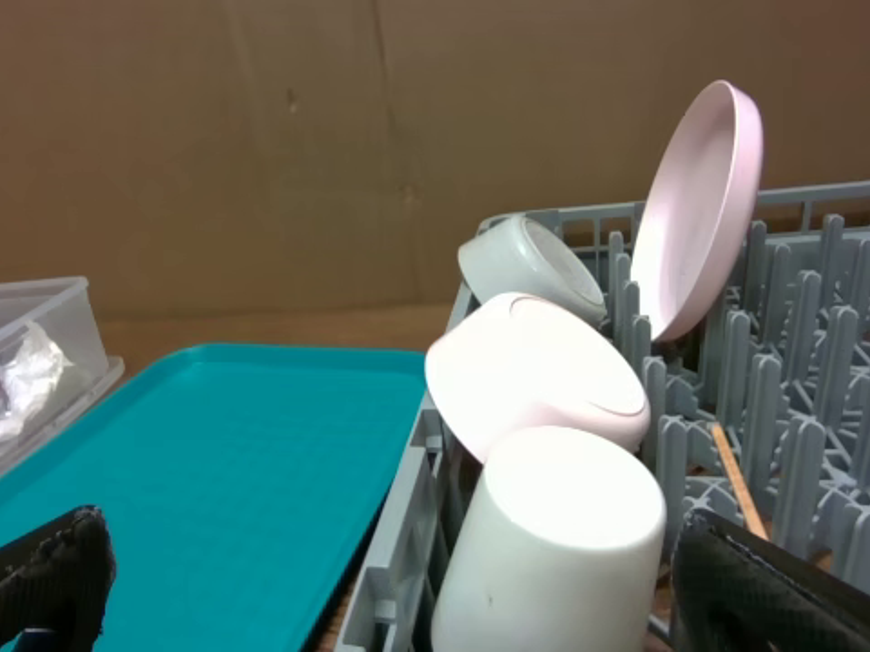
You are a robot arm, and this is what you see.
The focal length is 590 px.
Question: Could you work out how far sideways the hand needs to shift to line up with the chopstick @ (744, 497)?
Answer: Right: 184 mm.

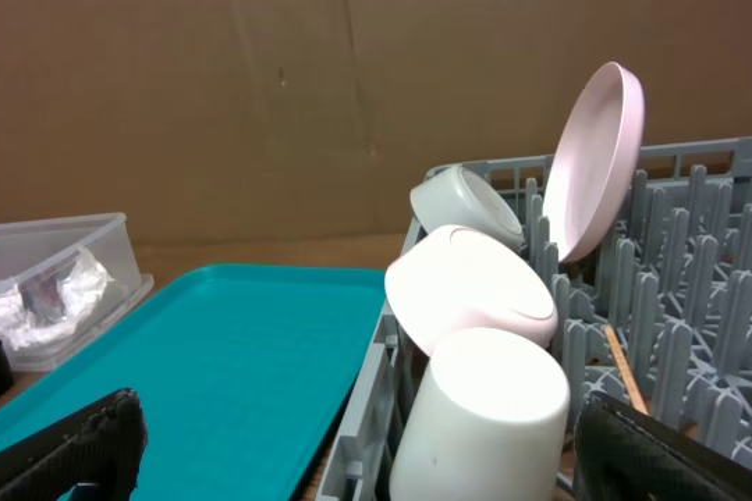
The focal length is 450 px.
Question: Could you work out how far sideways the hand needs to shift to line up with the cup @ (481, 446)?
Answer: Right: 45 mm.

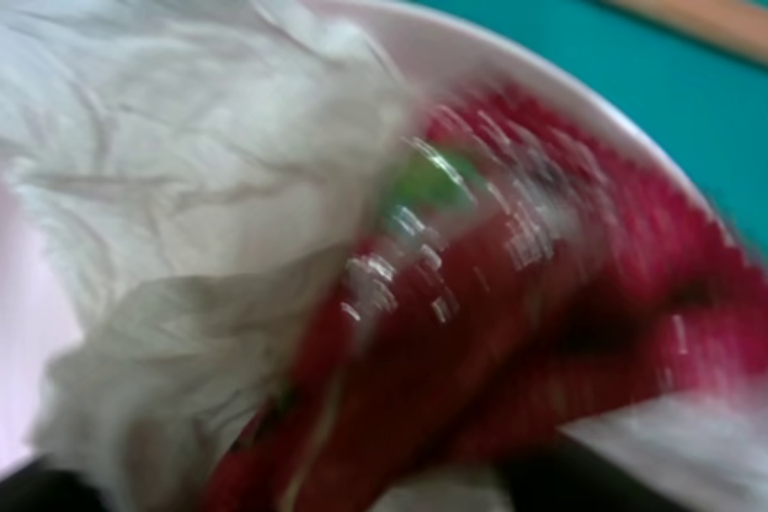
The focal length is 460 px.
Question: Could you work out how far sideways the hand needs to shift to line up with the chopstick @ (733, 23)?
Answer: Right: 77 mm.

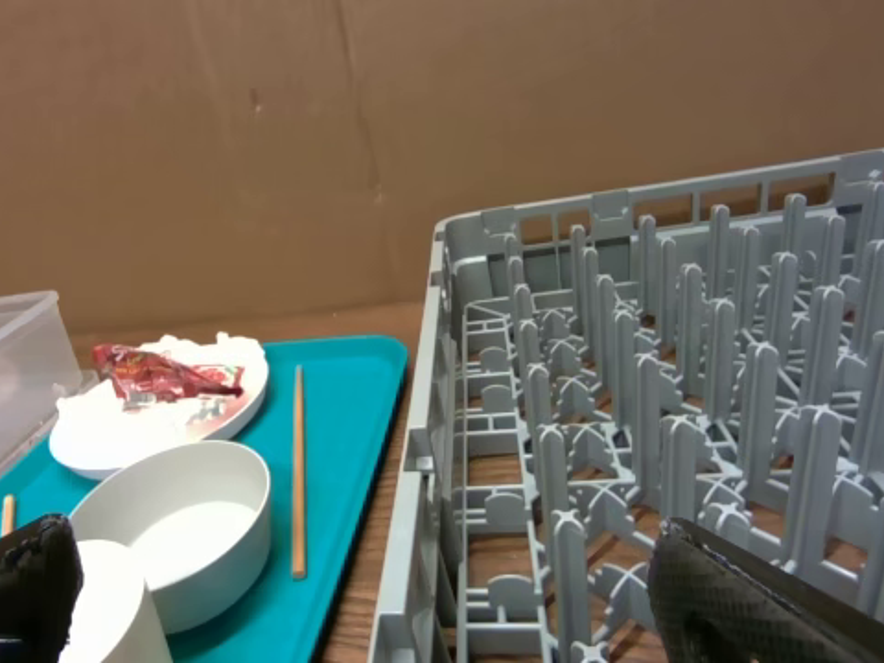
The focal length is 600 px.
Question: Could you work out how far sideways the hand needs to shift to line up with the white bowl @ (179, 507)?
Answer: Left: 120 mm.

